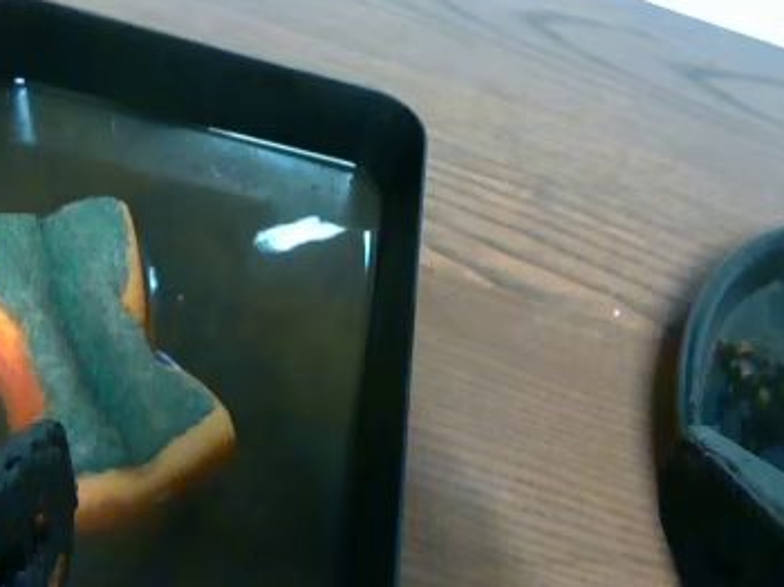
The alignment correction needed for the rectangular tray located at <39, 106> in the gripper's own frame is 13.7cm to the left and 2.3cm down.
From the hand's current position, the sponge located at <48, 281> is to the left.
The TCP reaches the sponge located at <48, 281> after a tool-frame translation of 9.2cm to the left, 3.9cm down and 10.6cm forward.
